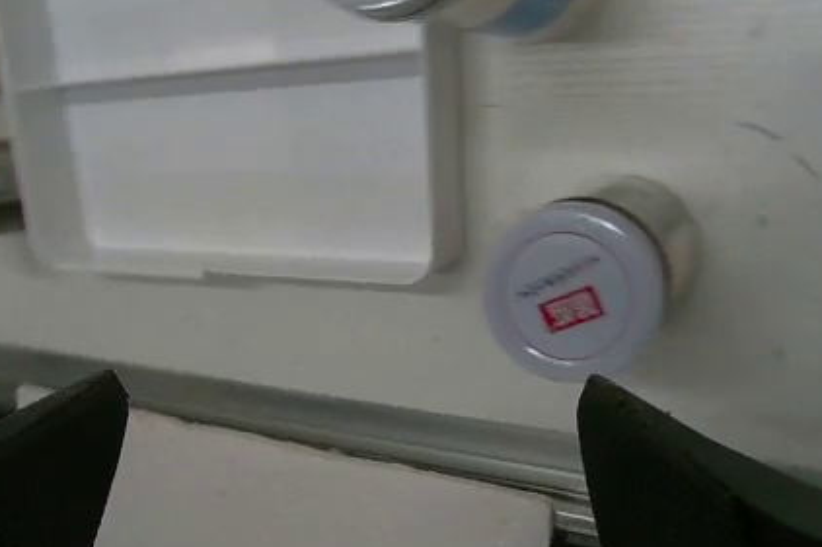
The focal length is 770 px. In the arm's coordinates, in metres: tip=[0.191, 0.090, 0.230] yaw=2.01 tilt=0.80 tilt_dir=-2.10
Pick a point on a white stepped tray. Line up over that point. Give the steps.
White stepped tray: pixel (211, 121)
Going straight down, the gripper lands at: (552, 273)
Gap right in the image ~ -0.223 m
Gap up in the image ~ 0.044 m
Image right, in the arm's axes = (cos(yaw), sin(yaw)) = (cos(2.01), sin(2.01)) = (-0.425, 0.905)
Image up, in the arm's axes = (-sin(yaw), cos(yaw)) = (-0.905, -0.425)
Move = gap right * image right + gap up * image up = -0.223 * (-0.425, 0.905) + 0.044 * (-0.905, -0.425) = (0.055, -0.221) m
New position = tip + move = (0.191, 0.090) + (0.055, -0.221) = (0.246, -0.131) m
Length of the move = sqrt(0.055**2 + (-0.221)**2) = 0.228 m
Lined up before the move (within 0.02 m)? 0.228 >= 0.02, so no
